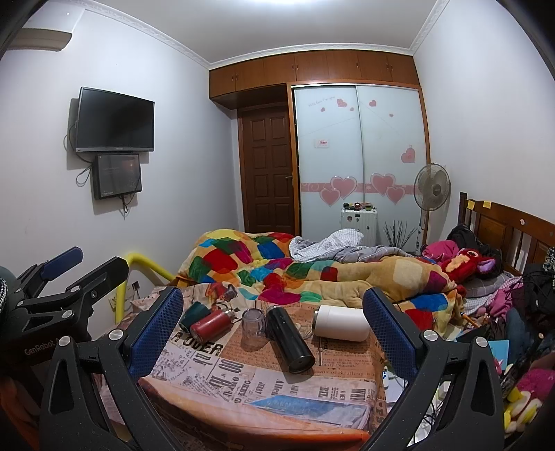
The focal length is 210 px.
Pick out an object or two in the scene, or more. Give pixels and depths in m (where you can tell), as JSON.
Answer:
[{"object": "black flask", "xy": [289, 343], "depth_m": 0.425}, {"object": "clear glass cup", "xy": [253, 326]}, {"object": "dark green cup", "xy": [193, 314], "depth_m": 0.545}, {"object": "white tumbler", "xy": [342, 322], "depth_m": 0.451}, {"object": "red flask", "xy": [210, 326], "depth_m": 0.514}]

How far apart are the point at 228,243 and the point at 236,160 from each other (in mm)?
2231

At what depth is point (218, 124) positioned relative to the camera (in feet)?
8.589

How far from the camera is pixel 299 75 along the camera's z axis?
1.952m

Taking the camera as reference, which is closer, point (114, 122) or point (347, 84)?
point (114, 122)

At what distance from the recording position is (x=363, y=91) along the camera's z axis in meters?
1.840

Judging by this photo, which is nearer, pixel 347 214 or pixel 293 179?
pixel 347 214

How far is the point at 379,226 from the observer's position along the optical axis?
84.47 inches

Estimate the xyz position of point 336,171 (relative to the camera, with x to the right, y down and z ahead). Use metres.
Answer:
(0.713, -0.626, 2.191)

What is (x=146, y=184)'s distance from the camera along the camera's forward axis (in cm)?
152.4

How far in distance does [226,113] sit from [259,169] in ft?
3.280

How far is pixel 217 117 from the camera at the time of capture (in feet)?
8.392

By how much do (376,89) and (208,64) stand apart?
6.823ft

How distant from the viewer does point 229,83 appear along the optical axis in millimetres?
2189

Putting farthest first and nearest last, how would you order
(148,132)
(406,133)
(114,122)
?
(406,133) > (148,132) > (114,122)

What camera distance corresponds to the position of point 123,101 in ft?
3.516

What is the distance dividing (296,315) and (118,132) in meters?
1.556

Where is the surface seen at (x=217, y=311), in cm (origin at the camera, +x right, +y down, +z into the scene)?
(-15.1, 23.3, 56.3)
